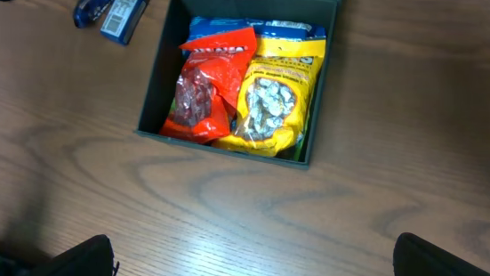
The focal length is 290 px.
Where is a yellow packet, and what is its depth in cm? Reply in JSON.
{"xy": [280, 79], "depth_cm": 32.0}
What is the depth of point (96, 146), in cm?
42.4
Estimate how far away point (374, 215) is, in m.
0.345
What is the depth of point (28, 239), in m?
0.425
